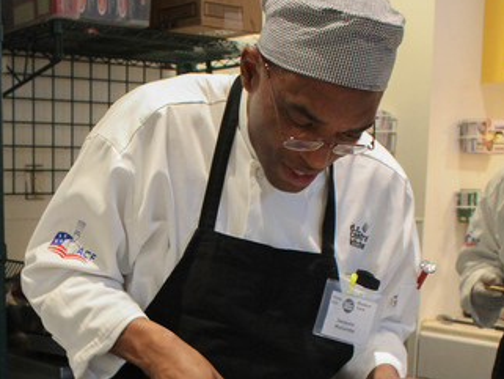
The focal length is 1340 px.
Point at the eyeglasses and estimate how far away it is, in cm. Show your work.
Position in the image: (313, 143)
Edges: (262, 66), (361, 153)
Span in the image = sqrt((361 - 262)**2 + (153 - 66)**2) = 132 px
True span ~ 17.1 cm
Depth = focal length * true span / span in the image = 1340 * 17.1 / 132 = 173.6 cm
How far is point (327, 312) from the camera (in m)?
1.923
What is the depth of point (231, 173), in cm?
188.8
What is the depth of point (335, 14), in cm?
168.2
